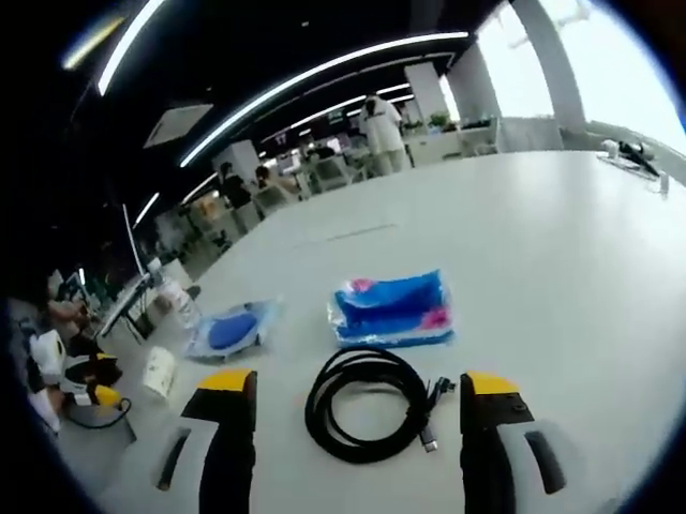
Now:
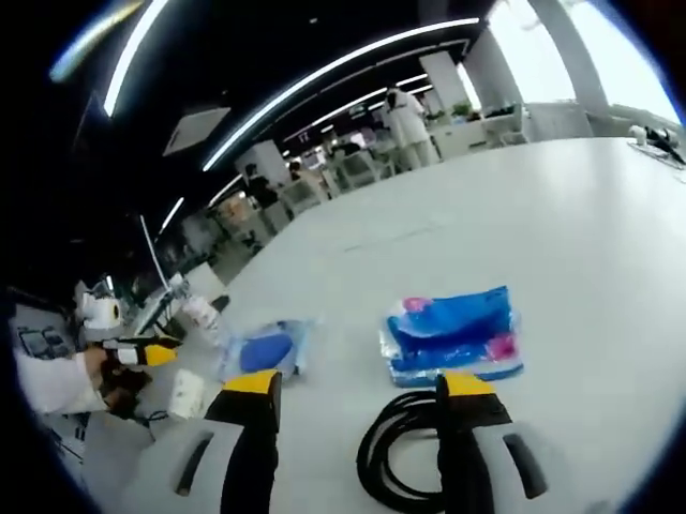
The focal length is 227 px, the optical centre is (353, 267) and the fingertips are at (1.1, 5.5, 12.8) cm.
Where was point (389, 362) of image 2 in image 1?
[335, 328]
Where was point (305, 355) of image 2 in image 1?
[266, 329]
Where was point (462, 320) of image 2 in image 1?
[398, 293]
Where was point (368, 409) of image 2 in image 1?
[316, 369]
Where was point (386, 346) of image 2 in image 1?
[333, 315]
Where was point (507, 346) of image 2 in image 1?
[439, 316]
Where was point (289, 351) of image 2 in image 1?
[253, 327]
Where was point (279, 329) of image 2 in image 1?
[245, 310]
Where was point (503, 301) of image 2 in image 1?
[433, 276]
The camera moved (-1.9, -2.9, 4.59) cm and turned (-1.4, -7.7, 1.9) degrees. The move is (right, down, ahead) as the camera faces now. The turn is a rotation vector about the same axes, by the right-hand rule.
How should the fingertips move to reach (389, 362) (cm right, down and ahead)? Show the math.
Match in image 1: (335, 328)
Lens distortion: too large to triangulate
Depth ≈ 20.3 cm
Right of the camera ≈ 3.4 cm
Down from the camera ≈ 9.1 cm
Offset = (right, down, depth) − fingertips = (3.4, 9.1, 20.3) − (1.1, 5.5, 12.8) = (2.3, 3.6, 7.5) cm
If I closed now, would that point be between the fingertips? no
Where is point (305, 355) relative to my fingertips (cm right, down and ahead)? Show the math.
Match in image 1: (266, 329)
Lens distortion: small
Corrected for the turn = (266, 329) rotated by (1.4, 7.7, -1.9) degrees = (302, 323)
Parallax in y = 323 − 355 = -32 px
Pixels from centre = 323 − 267 = 56 px
Depth = (focal length × move down − pixels from centre × move ahead) / parallax = (227 × (-2.9) − 56 × 4.59) / (-32) = (-658.3 − 257.04) / (-32) = -915.34 / (-32) = 28.6 cm
Right of the camera ≈ -6.5 cm
Down from the camera ≈ 12.0 cm
Offset = (right, down, depth) − fingertips = (-6.5, 12.0, 28.6) − (1.1, 5.5, 12.8) = (-7.6, 6.5, 15.8) cm
If I closed now, would that point be between the fingertips? no
